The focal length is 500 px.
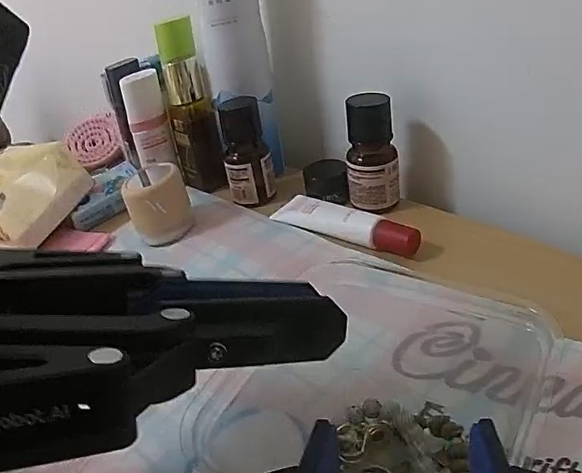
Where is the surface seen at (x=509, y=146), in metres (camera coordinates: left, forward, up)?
(-0.142, 0.303, 0.064)

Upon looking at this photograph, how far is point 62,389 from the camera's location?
3.25 inches

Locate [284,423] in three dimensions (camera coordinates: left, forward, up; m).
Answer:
(0.005, 0.215, -0.084)

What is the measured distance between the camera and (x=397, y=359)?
234 millimetres

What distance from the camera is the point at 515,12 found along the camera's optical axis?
10.15 inches

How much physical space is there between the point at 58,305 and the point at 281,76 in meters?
0.323

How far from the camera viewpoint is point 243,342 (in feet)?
0.403

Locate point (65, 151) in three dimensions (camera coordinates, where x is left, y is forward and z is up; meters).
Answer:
(0.202, 0.404, 0.079)

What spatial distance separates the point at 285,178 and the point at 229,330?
312 millimetres

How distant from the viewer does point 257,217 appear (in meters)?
0.372

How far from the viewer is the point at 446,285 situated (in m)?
0.277

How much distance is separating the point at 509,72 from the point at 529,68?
0.047ft

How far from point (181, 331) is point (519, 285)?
22.3 cm

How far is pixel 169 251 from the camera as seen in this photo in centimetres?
35.6

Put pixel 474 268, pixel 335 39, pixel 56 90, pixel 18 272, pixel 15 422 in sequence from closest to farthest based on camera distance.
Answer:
1. pixel 15 422
2. pixel 18 272
3. pixel 474 268
4. pixel 335 39
5. pixel 56 90

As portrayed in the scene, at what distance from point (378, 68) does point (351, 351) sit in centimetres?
21.5

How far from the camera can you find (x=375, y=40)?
0.340m

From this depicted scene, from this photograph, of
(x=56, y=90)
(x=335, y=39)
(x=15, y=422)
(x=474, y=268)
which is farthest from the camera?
(x=56, y=90)

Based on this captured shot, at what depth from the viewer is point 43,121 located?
872mm

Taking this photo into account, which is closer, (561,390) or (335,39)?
(561,390)

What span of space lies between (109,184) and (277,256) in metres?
0.208

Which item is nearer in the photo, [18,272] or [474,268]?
[18,272]

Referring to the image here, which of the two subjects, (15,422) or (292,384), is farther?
(292,384)
